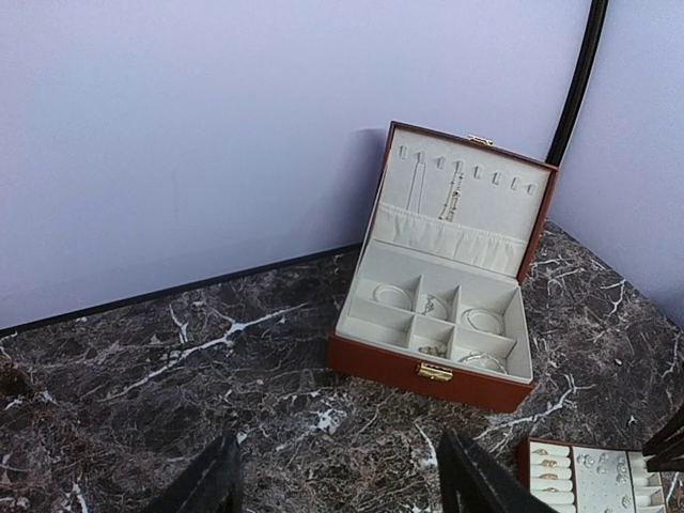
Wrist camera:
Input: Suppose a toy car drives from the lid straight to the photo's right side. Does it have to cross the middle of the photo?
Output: no
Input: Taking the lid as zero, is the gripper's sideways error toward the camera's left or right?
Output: left
